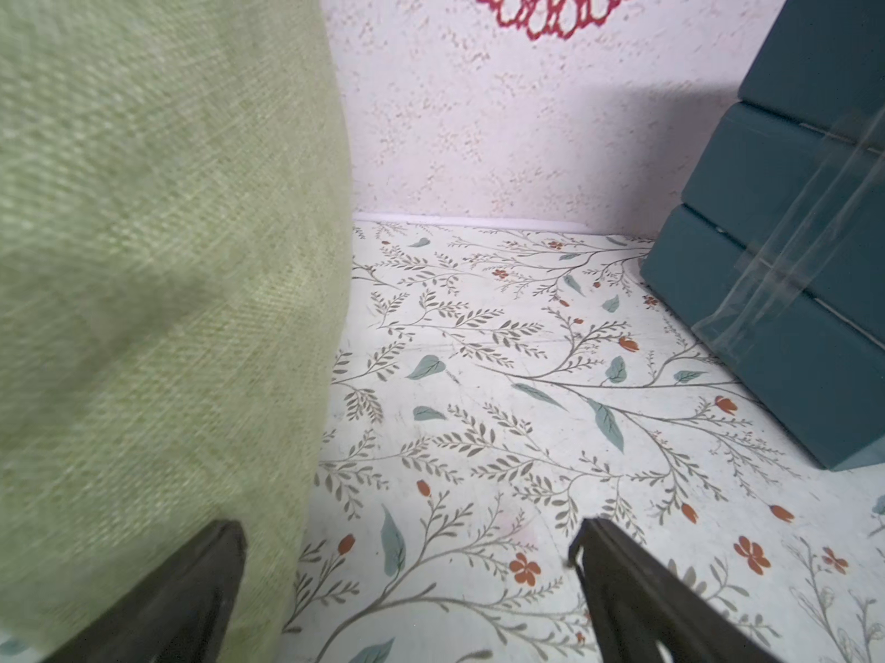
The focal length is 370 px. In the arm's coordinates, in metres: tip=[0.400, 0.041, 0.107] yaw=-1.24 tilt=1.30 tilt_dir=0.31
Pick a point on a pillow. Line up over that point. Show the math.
Pillow: pixel (116, 286)
Spot straight below the gripper: (406, 632)
Error right in the picture: about -0.065 m
Error up in the picture: about 0.026 m
Picture right, in the arm's axes = (cos(yaw), sin(yaw)) = (cos(-1.24), sin(-1.24)) = (0.325, -0.946)
Picture up, in the arm's axes = (-sin(yaw), cos(yaw)) = (0.946, 0.325)
Move = error right * picture right + error up * picture up = -0.065 * (0.325, -0.946) + 0.026 * (0.946, 0.325) = (0.003, 0.070) m
Goal = tip + move = (0.400, 0.041) + (0.003, 0.070) = (0.403, 0.111) m
Length of the move = sqrt(0.003^2 + 0.070^2) = 0.070 m
Lined up already (within 0.02 m)? 0.070 >= 0.02, so no
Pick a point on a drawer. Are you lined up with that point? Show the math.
Drawer: pixel (845, 286)
Spot straight below the gripper: (406, 632)
Error right in the picture: about 0.262 m
Error up in the picture: about 0.145 m
Picture right, in the arm's axes = (cos(yaw), sin(yaw)) = (cos(-1.24), sin(-1.24)) = (0.325, -0.946)
Picture up, in the arm's axes = (-sin(yaw), cos(yaw)) = (0.946, 0.325)
Move = error right * picture right + error up * picture up = 0.262 * (0.325, -0.946) + 0.145 * (0.946, 0.325) = (0.222, -0.201) m
Goal = tip + move = (0.400, 0.041) + (0.222, -0.201) = (0.622, -0.160) m
Length of the move = sqrt(0.222^2 + (-0.201)^2) = 0.299 m
Lined up (within 0.02 m)? 0.299 >= 0.02, so no
